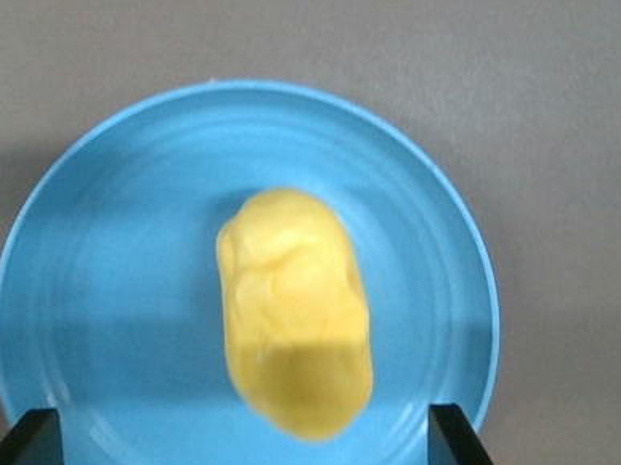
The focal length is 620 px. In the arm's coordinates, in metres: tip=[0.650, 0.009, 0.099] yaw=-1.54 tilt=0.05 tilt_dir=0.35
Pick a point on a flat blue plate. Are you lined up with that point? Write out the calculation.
Flat blue plate: pixel (106, 287)
Going straight down, the gripper lands at: (255, 358)
Gap right in the image ~ -0.064 m
Gap up in the image ~ 0.016 m
Image right, in the arm's axes = (cos(yaw), sin(yaw)) = (cos(-1.54), sin(-1.54)) = (0.031, -1.000)
Image up, in the arm's axes = (-sin(yaw), cos(yaw)) = (1.000, 0.031)
Move = gap right * image right + gap up * image up = -0.064 * (0.031, -1.000) + 0.016 * (1.000, 0.031) = (0.014, 0.064) m
New position = tip + move = (0.650, 0.009) + (0.014, 0.064) = (0.664, 0.073) m
Length of the move = sqrt(0.014**2 + 0.064**2) = 0.066 m
Lined up (within 0.02 m)? 0.066 >= 0.02, so no
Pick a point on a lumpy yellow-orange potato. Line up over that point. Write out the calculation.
Lumpy yellow-orange potato: pixel (296, 311)
Going straight down, the gripper lands at: (255, 358)
Gap right in the image ~ 0.013 m
Gap up in the image ~ 0.016 m
Image right, in the arm's axes = (cos(yaw), sin(yaw)) = (cos(-1.54), sin(-1.54)) = (0.031, -1.000)
Image up, in the arm's axes = (-sin(yaw), cos(yaw)) = (1.000, 0.031)
Move = gap right * image right + gap up * image up = 0.013 * (0.031, -1.000) + 0.016 * (1.000, 0.031) = (0.016, -0.013) m
New position = tip + move = (0.650, 0.009) + (0.016, -0.013) = (0.666, -0.004) m
Length of the move = sqrt(0.016**2 + (-0.013)**2) = 0.021 m
Lined up before moving (within 0.02 m)? 0.021 >= 0.02, so no
